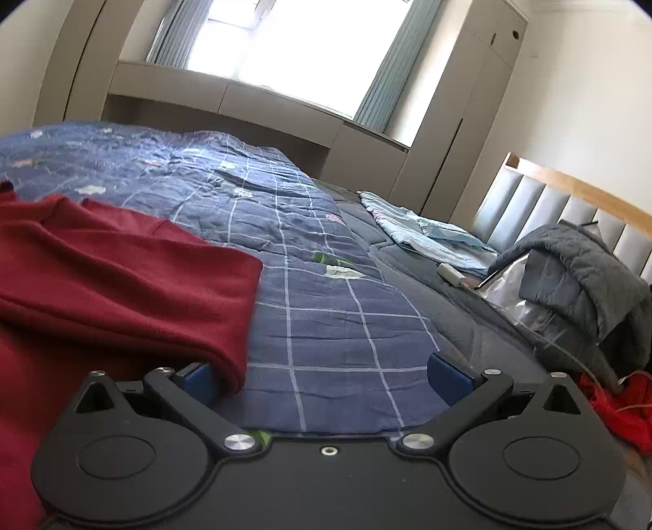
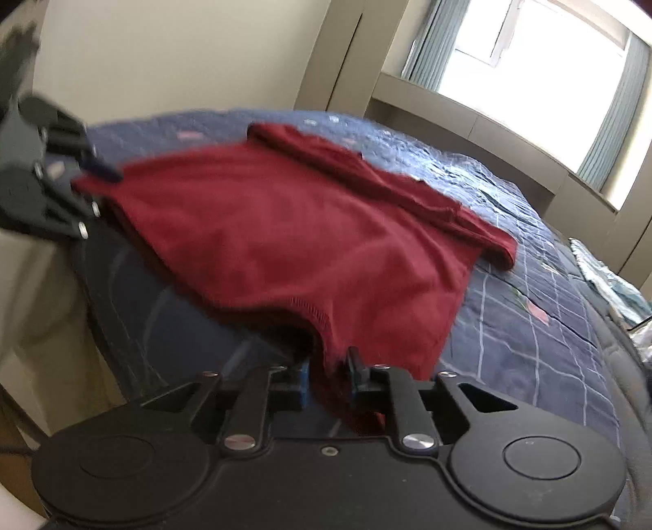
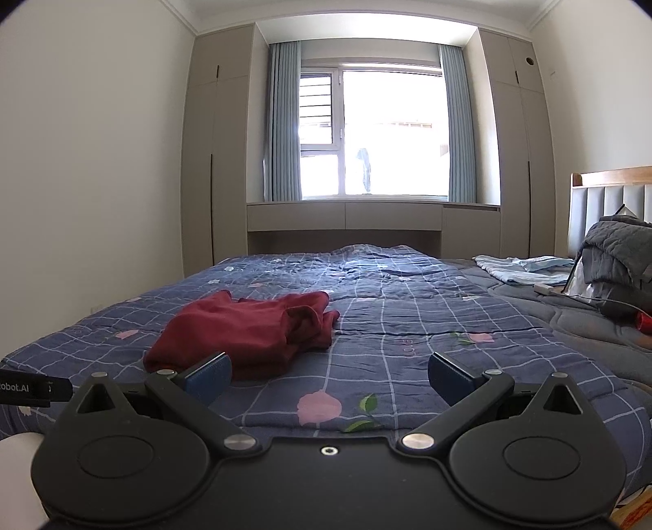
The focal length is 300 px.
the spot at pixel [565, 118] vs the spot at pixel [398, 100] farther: spot at pixel [398, 100]
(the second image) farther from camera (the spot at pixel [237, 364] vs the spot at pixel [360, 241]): spot at pixel [360, 241]
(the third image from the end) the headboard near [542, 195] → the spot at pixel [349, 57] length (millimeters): 1696
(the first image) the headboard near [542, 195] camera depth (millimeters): 1155
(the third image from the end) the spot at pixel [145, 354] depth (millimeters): 114
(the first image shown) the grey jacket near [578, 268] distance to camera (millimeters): 415
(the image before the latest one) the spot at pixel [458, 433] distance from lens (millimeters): 63
